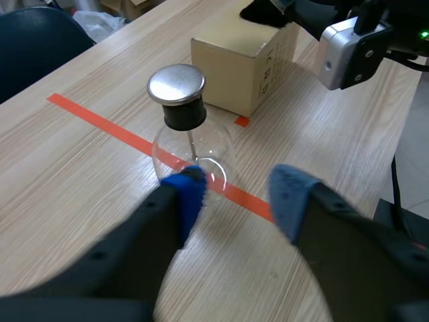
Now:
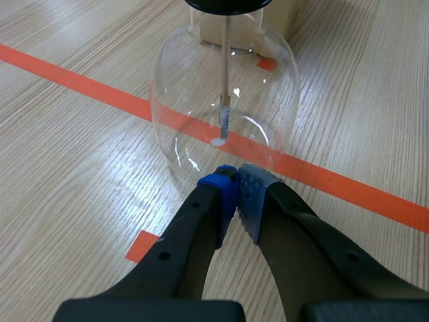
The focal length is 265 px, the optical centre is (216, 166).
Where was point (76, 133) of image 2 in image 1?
[114, 166]
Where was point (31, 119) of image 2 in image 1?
[89, 155]
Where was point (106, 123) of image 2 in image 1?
[132, 160]
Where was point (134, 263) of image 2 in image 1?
hidden
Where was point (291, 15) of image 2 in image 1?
[255, 93]
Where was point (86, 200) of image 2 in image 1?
[117, 207]
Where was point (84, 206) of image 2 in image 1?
[115, 210]
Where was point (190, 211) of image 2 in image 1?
on the gripper
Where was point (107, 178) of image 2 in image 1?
[129, 195]
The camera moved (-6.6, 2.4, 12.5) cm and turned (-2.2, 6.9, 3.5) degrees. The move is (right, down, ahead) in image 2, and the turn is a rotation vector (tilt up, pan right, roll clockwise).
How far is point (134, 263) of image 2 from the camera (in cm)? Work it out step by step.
Match in image 1: hidden, so can't triangulate
Estimated depth ≈ 16.0 cm
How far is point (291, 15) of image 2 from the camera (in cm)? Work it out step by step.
Match in image 1: (255, 93)
Lens distortion: small
Without the rotation = (255, 93) rotated by (2.2, -6.9, -3.5) degrees = (218, 81)
Shift in x = 218 - 291 = -73 px
Pixels from centre = 218 - 216 = 2 px
Depth = (focal length × move right - pixels from centre × move ahead) / shift = (265 × (-6.6) - 2 × 12.5) / (-73) = (-1749 - 25) / (-73) = -1774 / (-73) = 24.3 cm
